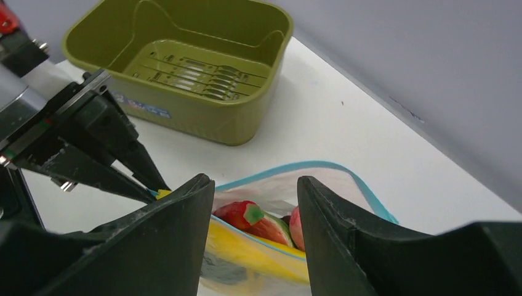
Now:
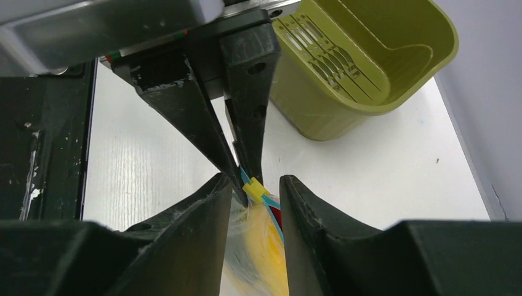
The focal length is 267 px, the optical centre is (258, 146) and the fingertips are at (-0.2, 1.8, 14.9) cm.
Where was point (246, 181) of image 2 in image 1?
[156, 195]
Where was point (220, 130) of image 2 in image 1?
[114, 170]
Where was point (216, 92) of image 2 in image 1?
[101, 149]
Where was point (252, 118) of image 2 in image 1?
[131, 152]
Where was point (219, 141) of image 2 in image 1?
[119, 178]
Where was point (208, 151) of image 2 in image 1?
[116, 189]
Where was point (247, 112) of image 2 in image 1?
[124, 150]
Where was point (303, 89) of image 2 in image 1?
[200, 112]
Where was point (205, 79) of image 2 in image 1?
[84, 144]
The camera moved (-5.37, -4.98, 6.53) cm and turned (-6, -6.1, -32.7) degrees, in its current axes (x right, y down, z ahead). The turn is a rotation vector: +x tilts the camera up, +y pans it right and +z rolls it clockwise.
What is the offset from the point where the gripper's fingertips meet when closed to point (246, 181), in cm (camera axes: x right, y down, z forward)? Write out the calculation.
Match in image 1: (156, 195)
Lens distortion: small
With the camera's turn undone = (156, 195) rotated by (6, 6.1, 32.7) degrees = (184, 114)
Disparity in y = 114 − 181 = -67 px
Pixels from centre = 114 − 146 = -32 px
Depth = (focal length × move down − pixels from centre × move ahead) ÷ disparity = (267 × (-4.98) − (-32) × 6.53) ÷ (-67) = (-1329.66 − (-208.96)) ÷ (-67) = -1120.7 ÷ (-67) = 16.7 cm
Right of the camera = (x − centre x) × depth ÷ focal length = (246 − 258) × 16.7 ÷ 267 = -0.8 cm
Down from the camera = (y − centre y) × depth ÷ focal length = (181 − 146) × 16.7 ÷ 267 = 2.2 cm
From the fingertips = (right, down, depth) − fingertips = (-0.8, 2.2, 16.7) − (-0.2, 1.8, 14.9) = (-0.6, 0.4, 1.8) cm
Is that point where the fingertips would close? maybe
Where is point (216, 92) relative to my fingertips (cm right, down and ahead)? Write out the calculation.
Match in image 1: (101, 149)
Lens distortion: small
With the camera's turn undone = (101, 149) rotated by (6, 6.1, 32.7) degrees = (163, 48)
Disparity in x = 163 − 216 = -53 px
Pixels from centre = 163 − 258 = -95 px
Depth = (focal length × move right − pixels from centre × move ahead) ÷ disparity = (267 × (-5.37) − (-95) × 6.53) ÷ (-53) = (-1433.79 − (-620.35)) ÷ (-53) = -813.44 ÷ (-53) = 15.3 cm
Right of the camera = (x − centre x) × depth ÷ focal length = (216 − 258) × 15.3 ÷ 267 = -2.4 cm
Down from the camera = (y − centre y) × depth ÷ focal length = (92 − 146) × 15.3 ÷ 267 = -3.1 cm
From the fingertips = (right, down, depth) − fingertips = (-2.4, -3.1, 15.3) − (-0.2, 1.8, 14.9) = (-2.2, -4.9, 0.4) cm
Is that point where the fingertips would close? no
